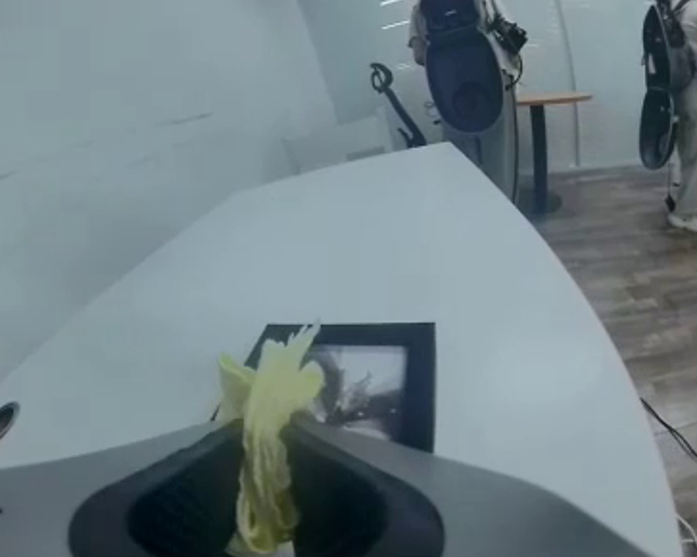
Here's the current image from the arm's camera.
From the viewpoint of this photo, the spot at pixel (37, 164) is 39.2 centimetres away.
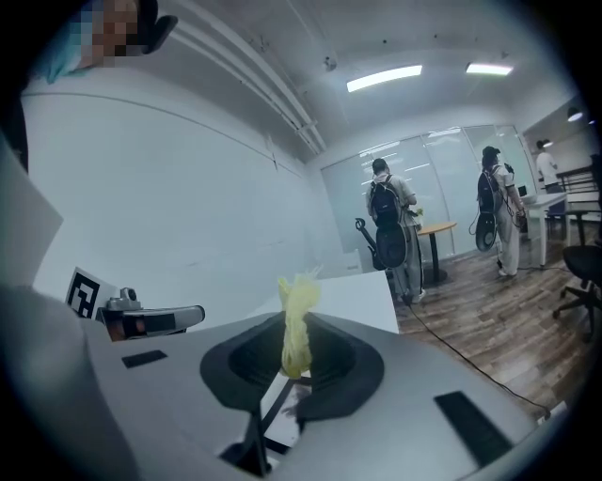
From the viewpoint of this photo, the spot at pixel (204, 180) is 80.8 centimetres away.
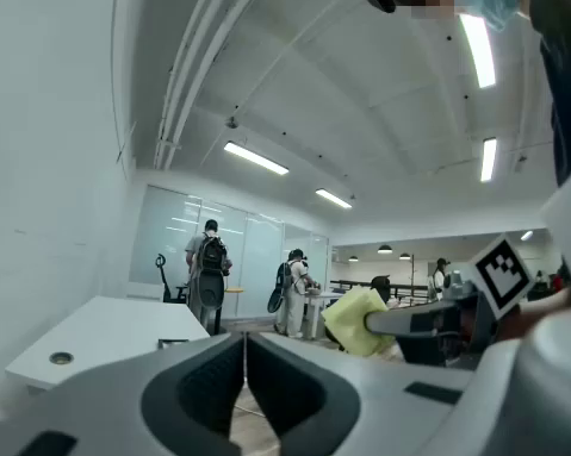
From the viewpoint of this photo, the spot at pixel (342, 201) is 408.3 centimetres away.
